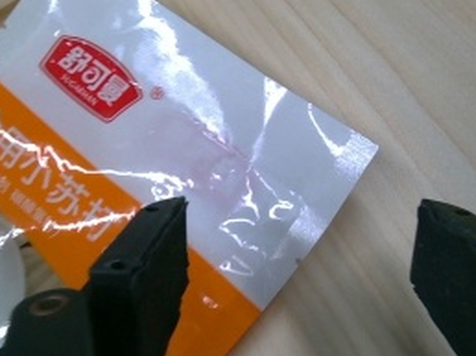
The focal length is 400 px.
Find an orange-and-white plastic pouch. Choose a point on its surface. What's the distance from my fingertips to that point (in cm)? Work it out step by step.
Where the fingertips would meet: at (293, 218), depth ≈ 11.2 cm
Orange-and-white plastic pouch: at (107, 117), depth ≈ 14.5 cm
Forward = object depth - fingertip depth = 14.5 - 11.2 = 3.3 cm
Right of the fingertips ≈ -6.4 cm
Down from the fingertips ≈ -3.5 cm
Straight-line distance = sqrt(forward^2 + right^2 + down^2) = sqrt(3.3^2 + (-6.4)^2 + (-3.5)^2) = 8.0 cm
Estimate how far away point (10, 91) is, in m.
0.154
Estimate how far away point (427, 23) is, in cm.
15.2
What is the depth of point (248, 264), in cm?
12.8
